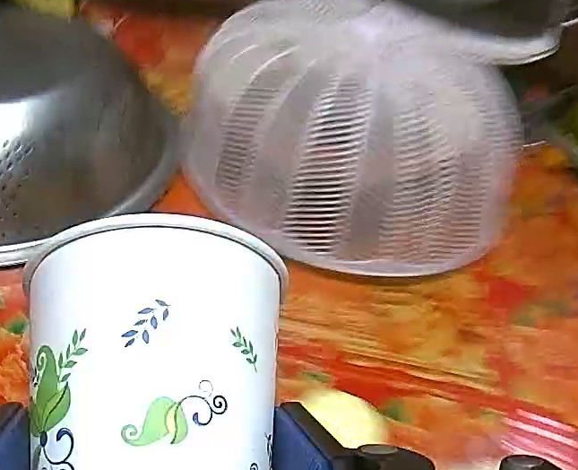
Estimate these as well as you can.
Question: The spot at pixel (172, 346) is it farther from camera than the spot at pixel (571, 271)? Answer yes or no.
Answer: no

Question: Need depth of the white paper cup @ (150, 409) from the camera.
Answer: about 0.123m

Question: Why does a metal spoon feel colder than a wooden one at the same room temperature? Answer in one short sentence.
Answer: Metal conducts heat away from your hand faster than wood does.

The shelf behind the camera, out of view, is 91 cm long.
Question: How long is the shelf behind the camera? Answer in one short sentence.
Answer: The shelf is 91 cm long.

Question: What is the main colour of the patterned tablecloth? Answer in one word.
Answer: Orange

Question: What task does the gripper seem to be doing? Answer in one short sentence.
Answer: It seems to be picking up or moving a cup with a leaf pattern.

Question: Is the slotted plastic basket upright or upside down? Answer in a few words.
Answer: Upside down

